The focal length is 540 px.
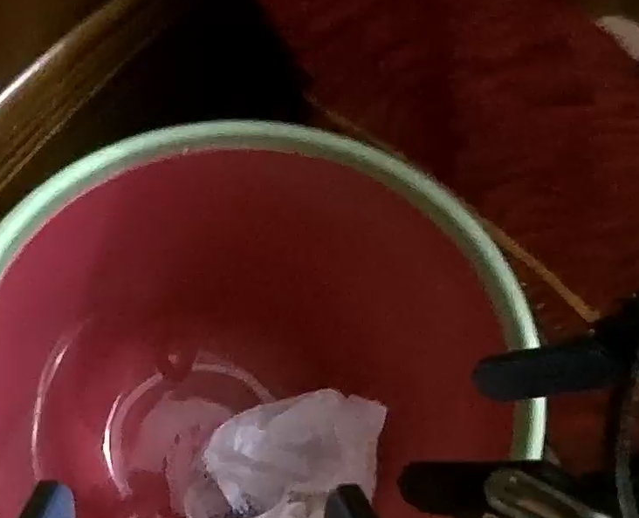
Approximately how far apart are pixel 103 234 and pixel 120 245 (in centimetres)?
1.4

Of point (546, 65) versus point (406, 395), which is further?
point (406, 395)

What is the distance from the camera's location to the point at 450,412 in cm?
25.5

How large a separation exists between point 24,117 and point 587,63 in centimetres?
24.9

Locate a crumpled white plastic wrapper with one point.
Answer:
(288,471)

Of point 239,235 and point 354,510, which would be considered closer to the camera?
point 354,510

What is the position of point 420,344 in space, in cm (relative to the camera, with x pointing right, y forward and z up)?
(5.4, 27.9, -4.4)

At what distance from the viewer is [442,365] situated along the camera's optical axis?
26.7cm

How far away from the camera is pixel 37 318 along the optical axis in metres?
0.219

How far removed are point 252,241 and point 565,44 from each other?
19.6 cm

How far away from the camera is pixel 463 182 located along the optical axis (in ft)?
1.049

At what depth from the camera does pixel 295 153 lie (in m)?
0.262

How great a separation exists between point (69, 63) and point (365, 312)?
0.652ft

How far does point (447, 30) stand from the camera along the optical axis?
0.802 ft

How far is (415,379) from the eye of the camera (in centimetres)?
27.9

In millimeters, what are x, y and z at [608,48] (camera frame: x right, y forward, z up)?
(135, 204, 99)

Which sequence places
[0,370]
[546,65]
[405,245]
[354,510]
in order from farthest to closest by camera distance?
[405,245], [546,65], [0,370], [354,510]

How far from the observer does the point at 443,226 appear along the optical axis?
0.845 feet

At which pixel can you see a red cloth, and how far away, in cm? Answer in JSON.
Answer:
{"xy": [436, 48], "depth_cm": 25.6}
